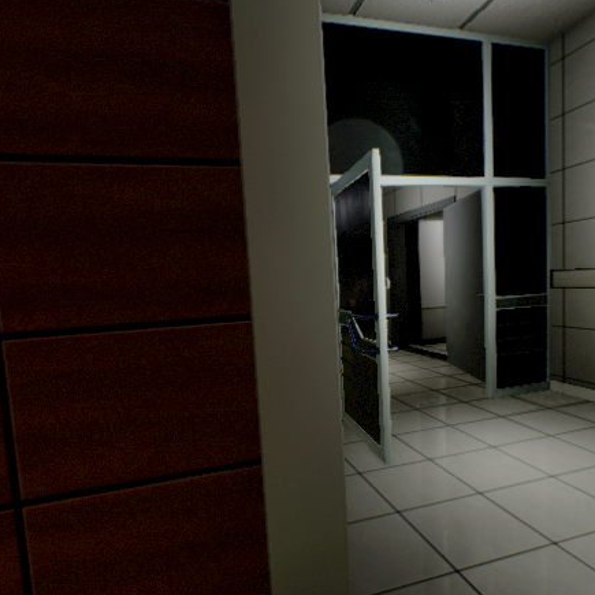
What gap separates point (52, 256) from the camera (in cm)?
132

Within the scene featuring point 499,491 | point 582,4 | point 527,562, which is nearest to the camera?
point 527,562

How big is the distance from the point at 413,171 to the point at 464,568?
3061 mm

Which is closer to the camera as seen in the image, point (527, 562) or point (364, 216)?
point (527, 562)

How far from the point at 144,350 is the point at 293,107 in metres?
0.92

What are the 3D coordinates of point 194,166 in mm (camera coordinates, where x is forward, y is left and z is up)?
(1417, 320, 407)

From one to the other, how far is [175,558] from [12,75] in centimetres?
154

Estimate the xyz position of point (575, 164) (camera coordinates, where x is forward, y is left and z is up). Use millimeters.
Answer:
(3916, -2493, 1174)

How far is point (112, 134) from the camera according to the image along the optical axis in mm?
1355

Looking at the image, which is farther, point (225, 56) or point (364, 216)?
point (364, 216)

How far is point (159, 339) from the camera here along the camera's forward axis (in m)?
1.39

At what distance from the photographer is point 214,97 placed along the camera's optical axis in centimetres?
143

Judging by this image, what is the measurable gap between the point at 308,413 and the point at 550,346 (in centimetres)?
368

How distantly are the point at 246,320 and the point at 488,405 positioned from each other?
3.19m

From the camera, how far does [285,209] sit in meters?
1.46

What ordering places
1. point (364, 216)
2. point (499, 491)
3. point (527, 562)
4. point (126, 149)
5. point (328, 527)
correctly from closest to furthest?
point (126, 149), point (328, 527), point (527, 562), point (499, 491), point (364, 216)

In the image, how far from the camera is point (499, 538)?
1897 millimetres

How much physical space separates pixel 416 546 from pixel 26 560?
151 cm

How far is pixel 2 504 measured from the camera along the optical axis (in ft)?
4.21

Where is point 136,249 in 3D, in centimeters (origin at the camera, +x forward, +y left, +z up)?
(137, 49, 14)

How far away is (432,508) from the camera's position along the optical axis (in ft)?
7.19

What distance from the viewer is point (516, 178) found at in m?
4.08

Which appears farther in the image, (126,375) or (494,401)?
(494,401)
